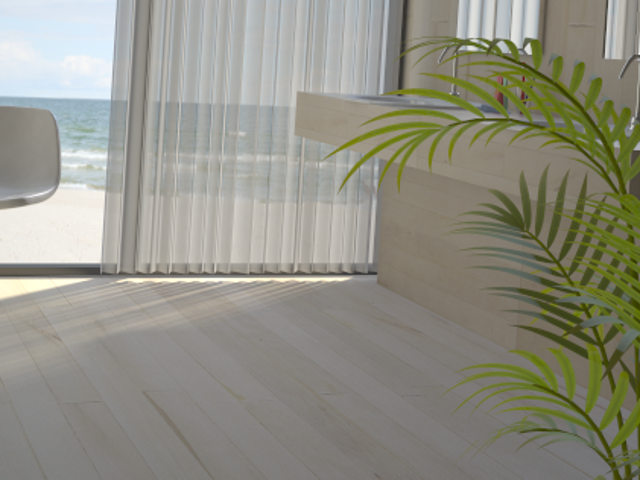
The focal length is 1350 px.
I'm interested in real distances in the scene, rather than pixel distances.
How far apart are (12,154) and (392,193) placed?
4.95ft

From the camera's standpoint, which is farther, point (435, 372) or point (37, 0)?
point (37, 0)

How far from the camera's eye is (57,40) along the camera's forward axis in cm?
1511

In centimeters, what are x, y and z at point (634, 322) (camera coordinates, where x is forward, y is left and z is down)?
(182, -42, 11)

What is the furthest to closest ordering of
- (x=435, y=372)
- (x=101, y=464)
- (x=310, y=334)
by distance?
(x=310, y=334) → (x=435, y=372) → (x=101, y=464)

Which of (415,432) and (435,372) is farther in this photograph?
(435,372)

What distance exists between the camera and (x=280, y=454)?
10.7 feet

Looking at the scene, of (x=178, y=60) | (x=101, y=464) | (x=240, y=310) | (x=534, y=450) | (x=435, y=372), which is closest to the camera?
(x=101, y=464)

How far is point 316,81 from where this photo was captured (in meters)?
5.45

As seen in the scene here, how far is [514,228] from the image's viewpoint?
2.06 metres

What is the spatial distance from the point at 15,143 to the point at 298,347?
4.41 feet

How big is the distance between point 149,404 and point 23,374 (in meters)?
0.45

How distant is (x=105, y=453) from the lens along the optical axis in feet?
10.5

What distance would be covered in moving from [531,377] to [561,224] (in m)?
2.48

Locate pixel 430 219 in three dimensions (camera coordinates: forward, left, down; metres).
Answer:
(5.09, -0.42, -0.08)

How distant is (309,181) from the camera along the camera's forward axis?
18.1 feet

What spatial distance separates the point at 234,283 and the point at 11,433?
2.15 meters

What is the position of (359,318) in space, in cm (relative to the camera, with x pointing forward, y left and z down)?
(488, -14, 27)

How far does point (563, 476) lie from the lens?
127 inches

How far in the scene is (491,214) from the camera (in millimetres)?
2094

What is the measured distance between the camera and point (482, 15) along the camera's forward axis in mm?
4921

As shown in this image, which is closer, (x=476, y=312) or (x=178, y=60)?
(x=476, y=312)

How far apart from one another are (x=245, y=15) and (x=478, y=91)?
3493mm
